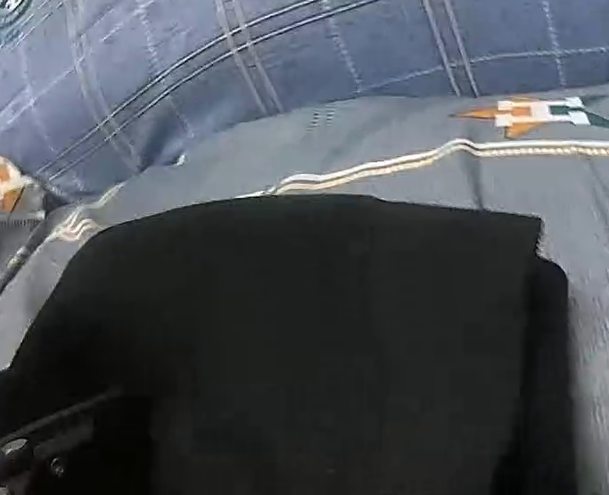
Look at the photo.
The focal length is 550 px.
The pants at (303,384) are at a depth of 6 inches.
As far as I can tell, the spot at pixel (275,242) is 7 inches from the camera.
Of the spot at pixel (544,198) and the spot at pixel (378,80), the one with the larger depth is the spot at pixel (378,80).
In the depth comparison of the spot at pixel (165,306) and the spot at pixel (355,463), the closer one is the spot at pixel (355,463).
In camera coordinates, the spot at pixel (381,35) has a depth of 16 inches.
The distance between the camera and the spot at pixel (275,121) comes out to 18 inches.
